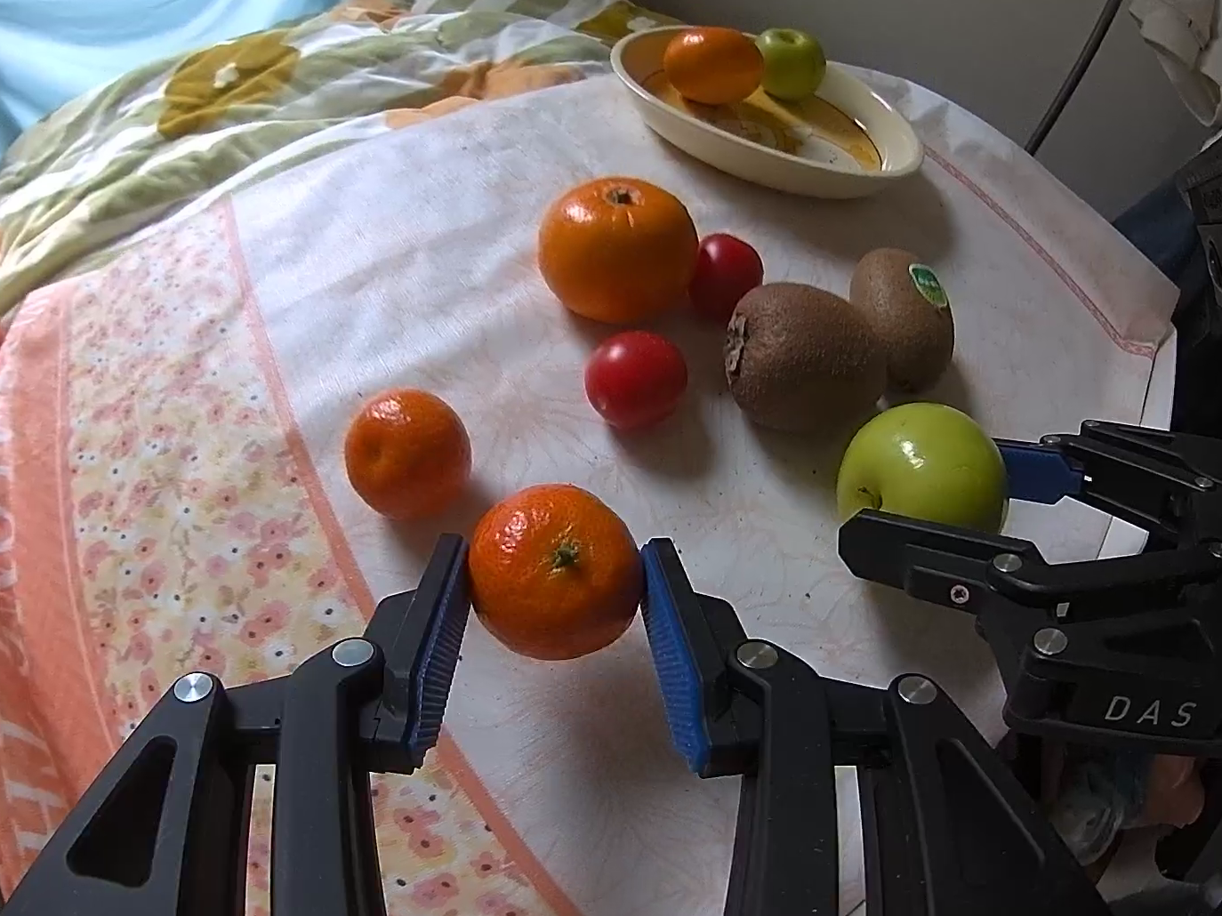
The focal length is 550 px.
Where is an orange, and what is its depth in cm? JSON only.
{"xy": [615, 244], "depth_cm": 17.2}
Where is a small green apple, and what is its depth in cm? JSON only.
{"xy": [922, 460], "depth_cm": 12.0}
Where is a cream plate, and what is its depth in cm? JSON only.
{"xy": [749, 151], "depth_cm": 22.4}
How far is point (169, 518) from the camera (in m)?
0.15
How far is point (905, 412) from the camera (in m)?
0.13
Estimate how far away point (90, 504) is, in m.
0.15
